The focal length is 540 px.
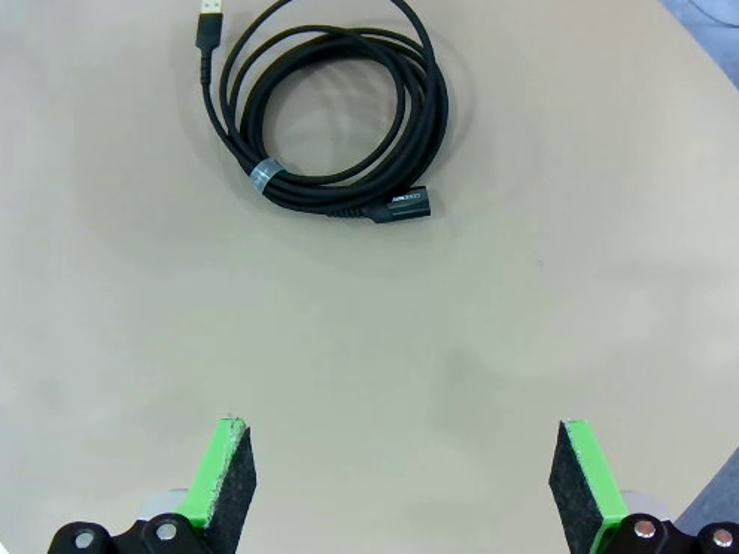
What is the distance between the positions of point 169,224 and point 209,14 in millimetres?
126

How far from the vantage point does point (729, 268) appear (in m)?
0.30

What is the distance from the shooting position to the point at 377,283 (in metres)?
0.30

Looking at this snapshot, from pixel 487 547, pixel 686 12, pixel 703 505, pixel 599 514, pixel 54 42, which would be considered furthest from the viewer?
pixel 686 12

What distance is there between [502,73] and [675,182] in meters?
0.13

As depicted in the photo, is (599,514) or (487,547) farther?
(487,547)

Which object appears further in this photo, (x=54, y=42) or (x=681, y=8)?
(x=681, y=8)

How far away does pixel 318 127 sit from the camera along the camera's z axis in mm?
304

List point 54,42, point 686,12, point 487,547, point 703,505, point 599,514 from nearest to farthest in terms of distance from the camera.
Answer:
point 599,514
point 487,547
point 54,42
point 703,505
point 686,12

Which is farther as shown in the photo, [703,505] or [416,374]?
[703,505]

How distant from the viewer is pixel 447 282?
296mm

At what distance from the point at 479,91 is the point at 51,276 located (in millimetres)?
285

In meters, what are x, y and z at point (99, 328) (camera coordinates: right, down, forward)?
(-0.162, 0.029, 0.294)

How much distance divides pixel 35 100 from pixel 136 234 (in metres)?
0.13

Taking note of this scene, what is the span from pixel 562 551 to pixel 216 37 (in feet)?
1.21

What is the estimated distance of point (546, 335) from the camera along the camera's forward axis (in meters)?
0.29

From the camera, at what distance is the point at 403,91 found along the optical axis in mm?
291

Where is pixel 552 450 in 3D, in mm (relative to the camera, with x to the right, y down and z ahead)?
(105, 100, 288)

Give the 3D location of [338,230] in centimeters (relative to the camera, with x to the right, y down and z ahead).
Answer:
(-1.7, -2.6, 29.9)

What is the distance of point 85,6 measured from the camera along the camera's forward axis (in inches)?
12.35

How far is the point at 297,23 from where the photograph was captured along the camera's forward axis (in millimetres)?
310

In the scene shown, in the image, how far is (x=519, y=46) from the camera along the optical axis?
309mm

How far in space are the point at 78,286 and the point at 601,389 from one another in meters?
0.32
